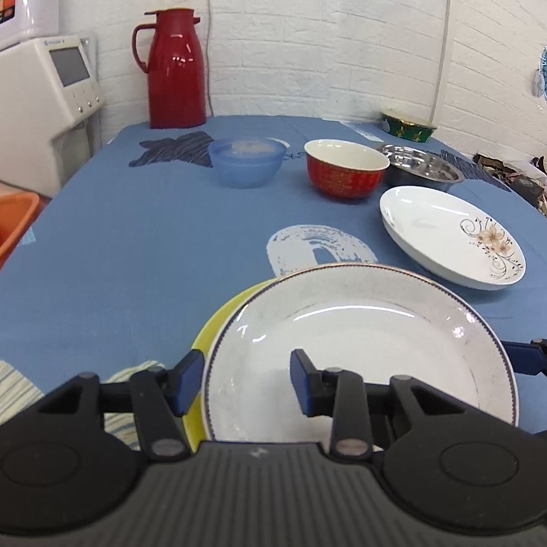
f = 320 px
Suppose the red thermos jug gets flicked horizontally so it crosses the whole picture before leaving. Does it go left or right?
Right
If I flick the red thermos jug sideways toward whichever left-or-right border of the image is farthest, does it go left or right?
Right
